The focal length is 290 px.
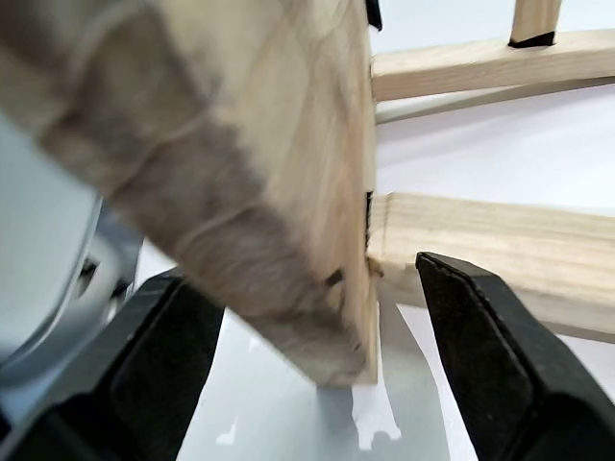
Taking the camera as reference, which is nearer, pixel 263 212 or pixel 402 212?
pixel 263 212

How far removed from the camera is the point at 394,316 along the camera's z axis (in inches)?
4.90

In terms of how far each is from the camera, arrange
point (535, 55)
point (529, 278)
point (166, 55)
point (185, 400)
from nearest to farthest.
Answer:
point (166, 55)
point (185, 400)
point (529, 278)
point (535, 55)

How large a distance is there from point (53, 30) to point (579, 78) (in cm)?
26.8

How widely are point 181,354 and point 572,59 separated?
0.26 m

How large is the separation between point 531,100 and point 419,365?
7.70 inches

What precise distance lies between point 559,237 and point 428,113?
13.7cm

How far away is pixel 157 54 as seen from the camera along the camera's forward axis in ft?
0.11

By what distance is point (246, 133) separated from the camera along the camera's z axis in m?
0.04

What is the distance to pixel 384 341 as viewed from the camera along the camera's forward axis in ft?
0.39

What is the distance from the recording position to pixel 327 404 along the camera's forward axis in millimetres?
110

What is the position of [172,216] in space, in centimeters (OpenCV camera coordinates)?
(-2.3, -0.5, 4.7)

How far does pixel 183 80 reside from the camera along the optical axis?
0.112ft

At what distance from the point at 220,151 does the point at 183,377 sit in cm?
5.4

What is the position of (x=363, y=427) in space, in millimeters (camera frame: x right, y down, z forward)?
(17, 65, 104)

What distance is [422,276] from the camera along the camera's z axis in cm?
9.3

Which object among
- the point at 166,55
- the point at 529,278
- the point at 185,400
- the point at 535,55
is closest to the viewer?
the point at 166,55

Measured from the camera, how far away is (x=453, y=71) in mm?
191

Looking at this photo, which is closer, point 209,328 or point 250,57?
point 250,57

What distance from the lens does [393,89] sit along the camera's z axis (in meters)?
0.20

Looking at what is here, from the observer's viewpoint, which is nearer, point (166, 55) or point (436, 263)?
point (166, 55)

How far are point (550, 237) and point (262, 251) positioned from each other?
0.11 meters

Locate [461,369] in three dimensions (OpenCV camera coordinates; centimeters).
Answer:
(3.5, 3.0, 7.1)
